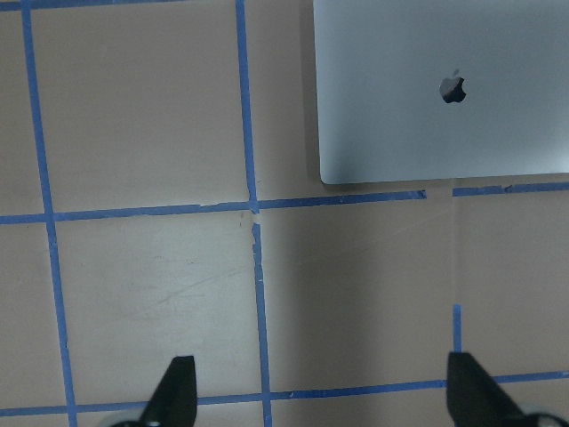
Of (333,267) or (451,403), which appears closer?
(451,403)

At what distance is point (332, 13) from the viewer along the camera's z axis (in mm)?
459

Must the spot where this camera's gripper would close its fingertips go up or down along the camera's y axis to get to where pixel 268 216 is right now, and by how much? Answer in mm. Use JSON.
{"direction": "up", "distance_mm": 56}

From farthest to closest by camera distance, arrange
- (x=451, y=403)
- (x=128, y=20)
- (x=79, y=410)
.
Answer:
(x=79, y=410) > (x=128, y=20) > (x=451, y=403)

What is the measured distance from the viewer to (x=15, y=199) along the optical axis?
0.481 metres

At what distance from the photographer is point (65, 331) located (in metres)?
0.500

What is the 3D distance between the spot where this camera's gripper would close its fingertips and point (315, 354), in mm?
369

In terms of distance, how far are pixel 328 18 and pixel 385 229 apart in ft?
0.817

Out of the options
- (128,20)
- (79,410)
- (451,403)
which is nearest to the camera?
(451,403)

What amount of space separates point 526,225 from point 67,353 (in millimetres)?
580

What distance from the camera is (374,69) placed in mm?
467

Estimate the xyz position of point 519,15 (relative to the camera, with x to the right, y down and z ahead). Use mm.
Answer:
(264, -226, 465)

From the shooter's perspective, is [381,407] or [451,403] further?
[381,407]

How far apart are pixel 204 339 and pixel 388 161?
12.10 inches

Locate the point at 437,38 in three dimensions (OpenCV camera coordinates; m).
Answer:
(0.170, -0.199, 0.465)

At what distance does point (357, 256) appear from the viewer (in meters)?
0.498

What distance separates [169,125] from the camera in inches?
18.73

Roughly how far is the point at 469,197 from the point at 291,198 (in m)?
0.214

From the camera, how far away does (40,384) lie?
0.506 meters

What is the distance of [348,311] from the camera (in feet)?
1.657

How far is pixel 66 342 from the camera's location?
1.644ft

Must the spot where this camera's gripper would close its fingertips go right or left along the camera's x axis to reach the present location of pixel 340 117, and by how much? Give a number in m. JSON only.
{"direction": "right", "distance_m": 0.049}

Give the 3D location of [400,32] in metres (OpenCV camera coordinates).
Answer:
(0.128, -0.205, 0.463)

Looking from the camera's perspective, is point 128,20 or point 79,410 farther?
point 79,410

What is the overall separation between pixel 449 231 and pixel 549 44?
0.792ft

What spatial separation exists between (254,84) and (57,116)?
0.229 meters

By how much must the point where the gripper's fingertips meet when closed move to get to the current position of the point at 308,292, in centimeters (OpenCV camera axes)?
(1.4, 3.6, 34.1)
